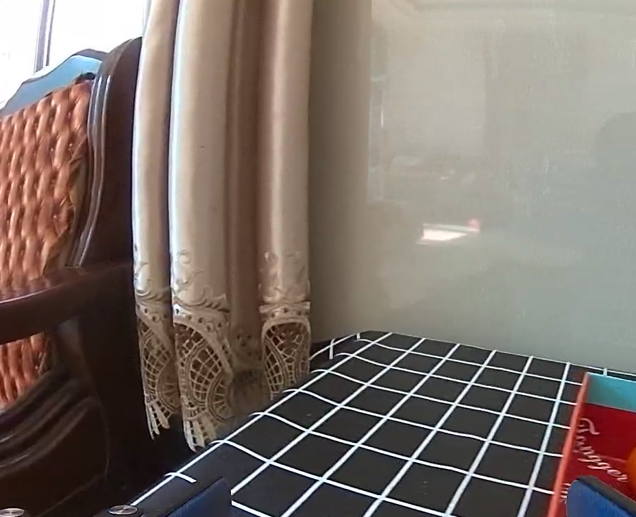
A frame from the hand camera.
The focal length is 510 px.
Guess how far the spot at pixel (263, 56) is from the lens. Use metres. 0.567 metres
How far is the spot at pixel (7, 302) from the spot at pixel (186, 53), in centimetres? 32.3 centimetres
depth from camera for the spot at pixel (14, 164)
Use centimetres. 76.5 centimetres
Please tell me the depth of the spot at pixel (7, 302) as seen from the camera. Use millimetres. 483 millimetres
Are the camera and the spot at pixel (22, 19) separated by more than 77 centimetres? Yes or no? Yes
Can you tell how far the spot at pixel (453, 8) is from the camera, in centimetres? 53.5 centimetres
